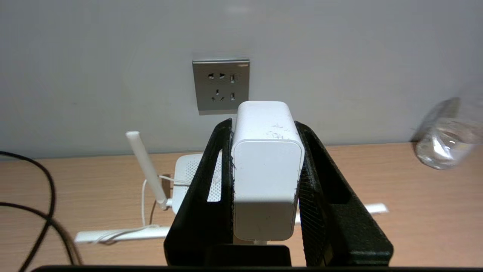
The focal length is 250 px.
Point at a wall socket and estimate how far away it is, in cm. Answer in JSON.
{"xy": [221, 85], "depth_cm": 37.4}
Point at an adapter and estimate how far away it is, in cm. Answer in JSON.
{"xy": [266, 177], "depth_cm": 9.2}
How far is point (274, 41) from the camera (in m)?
0.348
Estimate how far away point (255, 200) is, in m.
0.098
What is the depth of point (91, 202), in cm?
39.4
